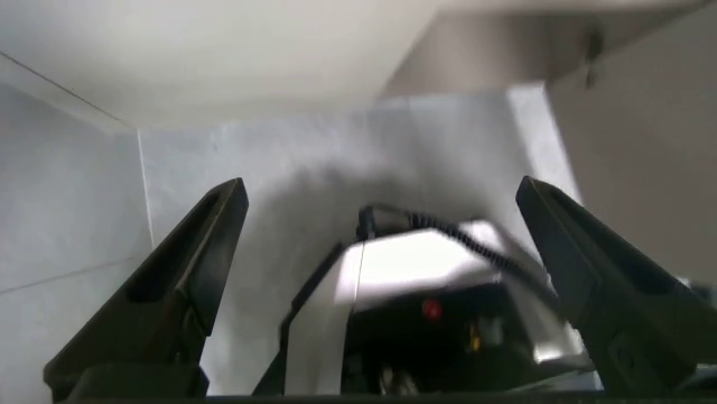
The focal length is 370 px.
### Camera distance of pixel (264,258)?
742 millimetres

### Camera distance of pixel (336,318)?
514 millimetres

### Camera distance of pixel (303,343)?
512 millimetres

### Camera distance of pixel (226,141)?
729 millimetres

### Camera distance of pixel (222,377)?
722 millimetres

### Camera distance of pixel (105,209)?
554 millimetres

